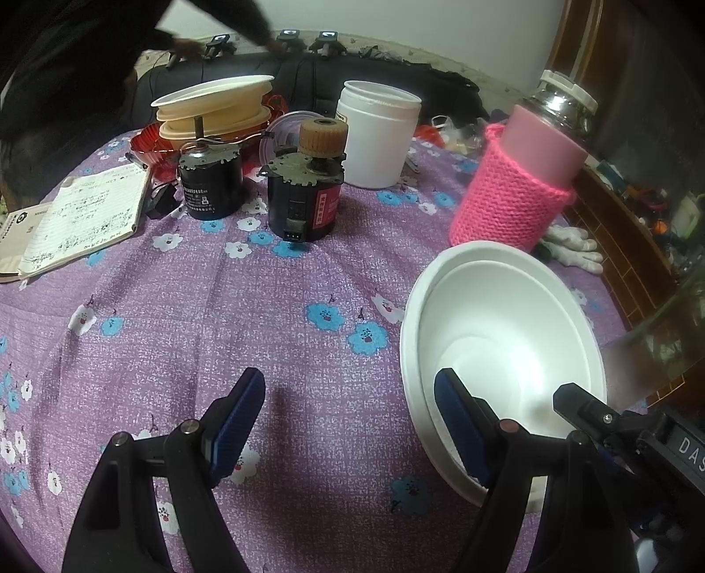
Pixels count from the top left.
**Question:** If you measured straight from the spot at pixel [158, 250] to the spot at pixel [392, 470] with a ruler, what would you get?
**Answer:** Around 22.1 cm, point to point.

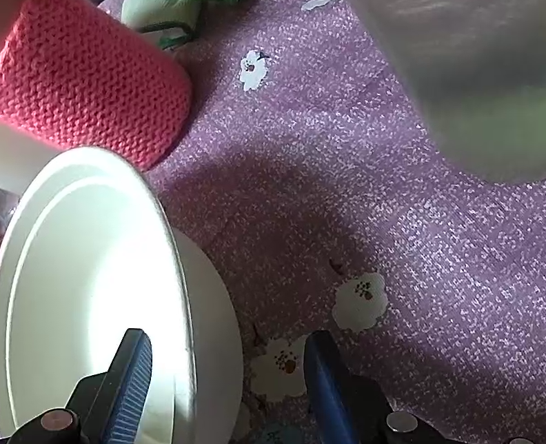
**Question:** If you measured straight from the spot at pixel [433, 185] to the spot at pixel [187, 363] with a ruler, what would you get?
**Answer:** Around 9.3 cm, point to point.

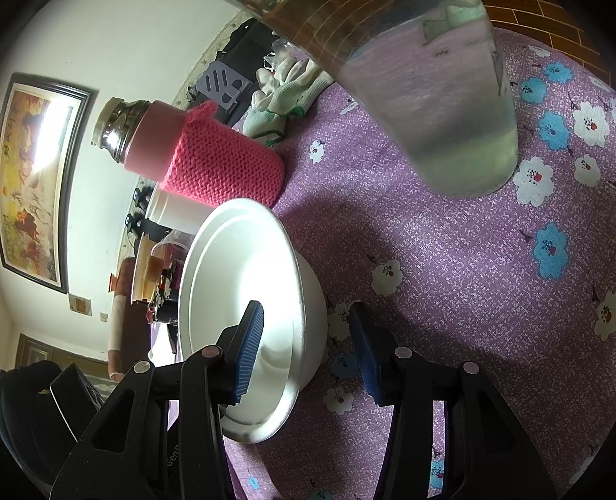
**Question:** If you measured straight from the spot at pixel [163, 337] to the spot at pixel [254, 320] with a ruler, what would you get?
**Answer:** Around 48.5 cm, point to point.

